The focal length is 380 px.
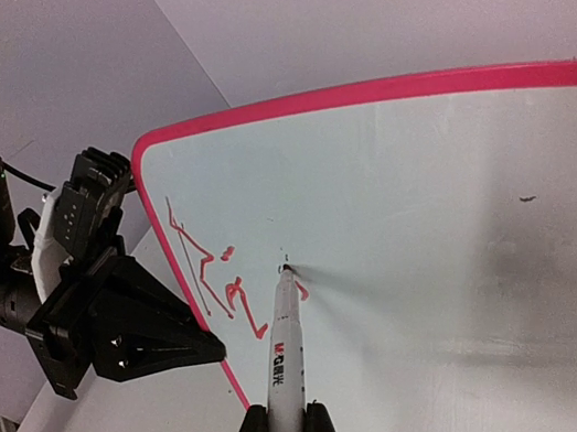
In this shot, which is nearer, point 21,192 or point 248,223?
point 248,223

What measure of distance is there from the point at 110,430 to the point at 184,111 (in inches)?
21.84

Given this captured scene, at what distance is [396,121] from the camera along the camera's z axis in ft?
0.328

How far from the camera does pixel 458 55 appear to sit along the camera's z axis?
1.276 feet

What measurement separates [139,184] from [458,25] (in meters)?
0.374

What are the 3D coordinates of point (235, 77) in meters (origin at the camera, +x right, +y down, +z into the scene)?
(-0.097, -0.254, 0.664)

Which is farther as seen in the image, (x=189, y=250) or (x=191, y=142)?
(x=189, y=250)

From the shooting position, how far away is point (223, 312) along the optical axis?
7.54 inches

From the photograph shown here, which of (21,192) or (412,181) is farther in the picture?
(21,192)

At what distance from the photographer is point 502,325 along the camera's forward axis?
116 millimetres

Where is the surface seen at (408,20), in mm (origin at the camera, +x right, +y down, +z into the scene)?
(140, -229, 390)

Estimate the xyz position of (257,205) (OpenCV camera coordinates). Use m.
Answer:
(-0.012, -0.004, 0.143)

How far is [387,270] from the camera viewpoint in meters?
0.129

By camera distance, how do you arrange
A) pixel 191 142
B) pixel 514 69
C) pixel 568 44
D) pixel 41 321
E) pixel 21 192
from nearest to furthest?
pixel 514 69 < pixel 191 142 < pixel 41 321 < pixel 568 44 < pixel 21 192

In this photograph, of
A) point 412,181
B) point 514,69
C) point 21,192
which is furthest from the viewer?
point 21,192

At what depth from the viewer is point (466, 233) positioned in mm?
107

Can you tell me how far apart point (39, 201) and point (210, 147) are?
51.7 centimetres

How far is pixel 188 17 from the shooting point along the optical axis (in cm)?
58.2

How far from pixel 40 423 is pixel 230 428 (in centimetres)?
38.1

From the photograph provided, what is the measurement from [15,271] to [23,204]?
0.375 m

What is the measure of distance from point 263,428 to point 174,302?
150 mm

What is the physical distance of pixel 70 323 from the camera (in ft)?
0.567

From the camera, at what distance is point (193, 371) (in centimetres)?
40.6
